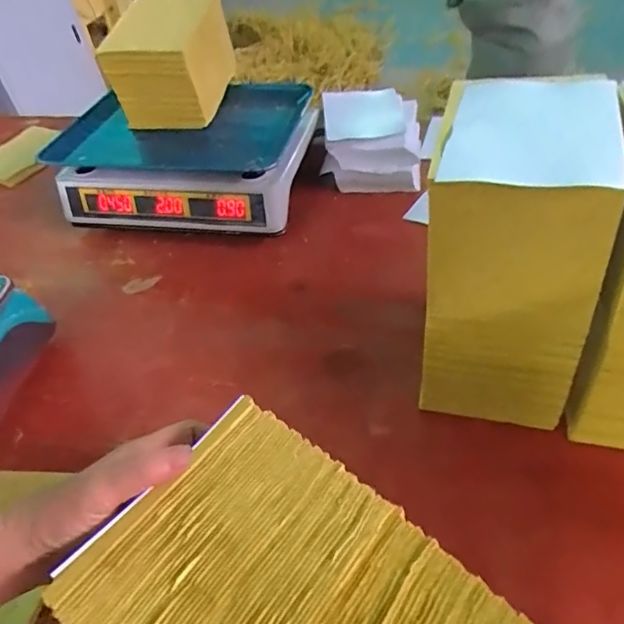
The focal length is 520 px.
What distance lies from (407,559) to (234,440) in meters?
0.132

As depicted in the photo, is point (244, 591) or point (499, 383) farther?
point (499, 383)

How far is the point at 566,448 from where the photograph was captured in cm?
43.4

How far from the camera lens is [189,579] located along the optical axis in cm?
28.6

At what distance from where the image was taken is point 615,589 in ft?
1.178

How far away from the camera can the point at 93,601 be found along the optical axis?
0.937 ft

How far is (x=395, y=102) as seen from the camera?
834 mm

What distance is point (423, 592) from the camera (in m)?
0.267

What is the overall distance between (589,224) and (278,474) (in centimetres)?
25.0

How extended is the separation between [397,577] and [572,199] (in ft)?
0.790

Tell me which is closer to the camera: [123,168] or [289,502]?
[289,502]

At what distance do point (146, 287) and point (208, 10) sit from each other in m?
0.423

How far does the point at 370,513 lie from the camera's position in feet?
0.978

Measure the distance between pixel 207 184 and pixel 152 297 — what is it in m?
0.156

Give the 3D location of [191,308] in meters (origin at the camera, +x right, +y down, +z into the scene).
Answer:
(-0.140, -0.004, 0.606)

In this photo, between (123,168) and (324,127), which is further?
(324,127)

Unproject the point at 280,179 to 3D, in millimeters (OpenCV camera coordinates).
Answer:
(-39, -164, 639)

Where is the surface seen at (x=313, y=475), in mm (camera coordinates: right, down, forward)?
(1, 100, 320)

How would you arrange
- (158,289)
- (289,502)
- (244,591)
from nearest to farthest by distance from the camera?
(244,591) < (289,502) < (158,289)

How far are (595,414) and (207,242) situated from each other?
489 millimetres

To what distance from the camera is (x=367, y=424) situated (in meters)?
0.469

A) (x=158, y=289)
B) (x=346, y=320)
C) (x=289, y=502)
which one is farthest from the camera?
(x=158, y=289)

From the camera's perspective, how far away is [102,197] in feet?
2.259
